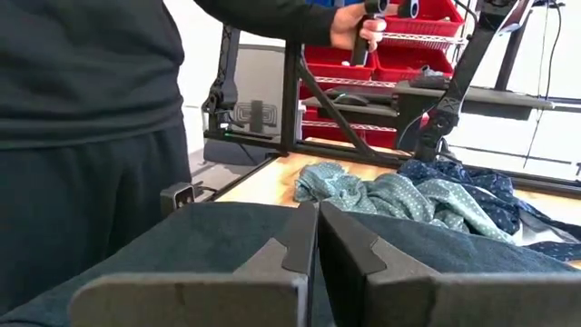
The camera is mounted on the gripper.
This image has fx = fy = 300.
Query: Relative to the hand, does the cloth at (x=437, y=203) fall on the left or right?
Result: From what I can see, right.
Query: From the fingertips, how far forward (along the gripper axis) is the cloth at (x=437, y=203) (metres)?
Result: 0.255 metres forward.
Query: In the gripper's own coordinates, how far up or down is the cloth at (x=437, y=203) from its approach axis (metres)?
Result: Move the gripper 0.134 metres down.
